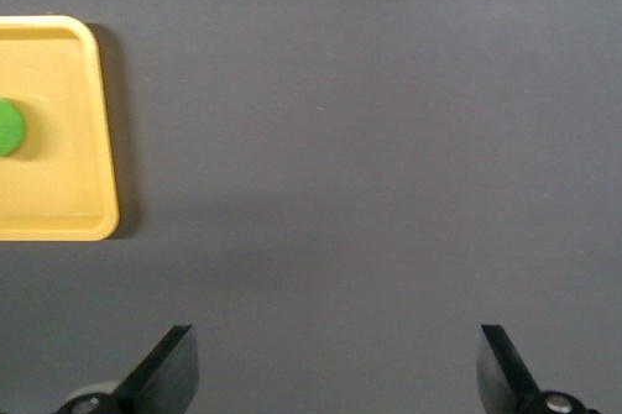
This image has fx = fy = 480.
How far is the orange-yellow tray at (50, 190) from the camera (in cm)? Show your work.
Actual size ≈ 26.6 cm
Edge pixels: (39, 16), (39, 239)
Apparent size = 239 − 16 = 223 px
Depth = focal length × actual size / apparent size = 480 × 26.6 / 223 = 57.3 cm
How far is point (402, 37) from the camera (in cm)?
54.6
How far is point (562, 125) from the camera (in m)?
0.561
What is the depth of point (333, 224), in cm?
59.6
